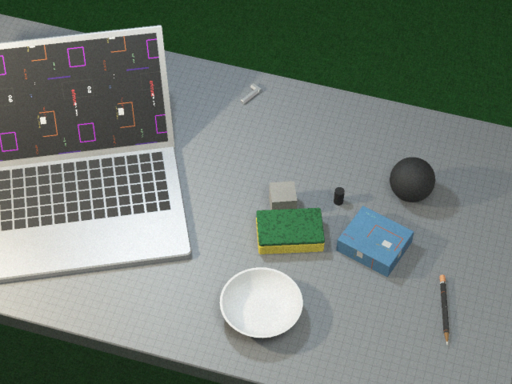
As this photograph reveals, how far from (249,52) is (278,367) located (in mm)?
1434

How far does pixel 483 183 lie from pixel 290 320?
0.388 metres

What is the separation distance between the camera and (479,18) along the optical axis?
2.895m

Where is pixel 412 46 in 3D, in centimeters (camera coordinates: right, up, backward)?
(39.2, 36.6, -282.9)

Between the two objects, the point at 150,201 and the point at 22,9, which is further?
the point at 22,9

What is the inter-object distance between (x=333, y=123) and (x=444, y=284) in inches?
13.22

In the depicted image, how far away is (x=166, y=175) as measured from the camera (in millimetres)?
1681

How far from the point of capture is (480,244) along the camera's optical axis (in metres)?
1.626

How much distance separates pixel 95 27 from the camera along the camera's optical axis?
112.36 inches

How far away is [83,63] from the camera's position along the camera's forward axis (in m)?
1.653

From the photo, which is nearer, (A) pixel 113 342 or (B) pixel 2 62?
(A) pixel 113 342

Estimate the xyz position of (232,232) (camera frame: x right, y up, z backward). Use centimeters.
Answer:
(-3.4, -5.8, -163.3)

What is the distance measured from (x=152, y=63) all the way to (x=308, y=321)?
1.471ft

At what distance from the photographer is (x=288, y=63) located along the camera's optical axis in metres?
2.785

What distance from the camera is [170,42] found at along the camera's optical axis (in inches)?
111.18

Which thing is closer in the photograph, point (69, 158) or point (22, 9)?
point (69, 158)

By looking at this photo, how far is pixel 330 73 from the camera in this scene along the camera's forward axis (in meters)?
2.766
